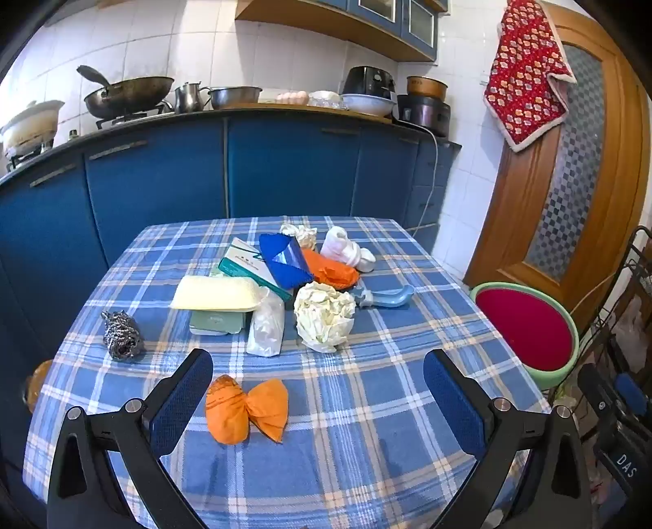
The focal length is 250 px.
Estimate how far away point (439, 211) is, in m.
1.370
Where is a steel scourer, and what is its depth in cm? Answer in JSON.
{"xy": [122, 336], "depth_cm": 18.0}
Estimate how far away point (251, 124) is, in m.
0.560
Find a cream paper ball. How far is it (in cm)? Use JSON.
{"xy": [324, 315], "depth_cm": 22.8}
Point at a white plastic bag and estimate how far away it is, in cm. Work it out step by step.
Position in the image: (267, 326)
Opposite edges: (251, 319), (284, 325)
Apparent size = sqrt((284 - 251)**2 + (325 - 319)**2) = 34 px
True size ~ 3.2 cm
Distance = focal length * true size / apparent size = 250 * 3.2 / 34 = 23.5 cm
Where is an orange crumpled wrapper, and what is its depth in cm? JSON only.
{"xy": [247, 409], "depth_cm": 16.4}
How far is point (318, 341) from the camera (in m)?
0.221
